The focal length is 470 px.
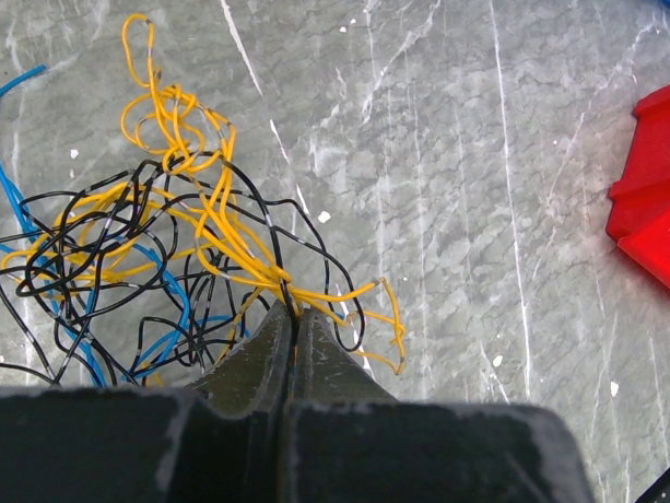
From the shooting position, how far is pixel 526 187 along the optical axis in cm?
33.3

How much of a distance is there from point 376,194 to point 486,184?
8.7cm

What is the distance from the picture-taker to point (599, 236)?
0.357 meters

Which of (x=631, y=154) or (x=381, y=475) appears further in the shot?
(x=631, y=154)

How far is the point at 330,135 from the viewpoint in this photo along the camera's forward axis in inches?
10.81

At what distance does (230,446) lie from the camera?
0.044 meters

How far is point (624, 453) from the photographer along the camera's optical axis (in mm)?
329

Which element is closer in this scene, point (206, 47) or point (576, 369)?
point (206, 47)

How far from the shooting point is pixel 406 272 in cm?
28.0

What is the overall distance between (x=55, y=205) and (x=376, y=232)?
0.165 m

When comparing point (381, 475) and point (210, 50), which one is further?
point (210, 50)

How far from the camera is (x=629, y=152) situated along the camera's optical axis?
15.34 inches

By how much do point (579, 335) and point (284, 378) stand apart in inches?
11.98

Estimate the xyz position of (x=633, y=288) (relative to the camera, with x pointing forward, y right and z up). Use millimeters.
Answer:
(361, 226, -28)

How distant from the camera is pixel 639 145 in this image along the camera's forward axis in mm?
381

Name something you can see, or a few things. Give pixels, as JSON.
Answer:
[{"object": "cables", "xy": [188, 224]}]

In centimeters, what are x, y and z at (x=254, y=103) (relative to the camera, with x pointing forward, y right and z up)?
(25.8, -4.4, 8.1)

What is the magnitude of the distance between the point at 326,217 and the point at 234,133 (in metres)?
0.066
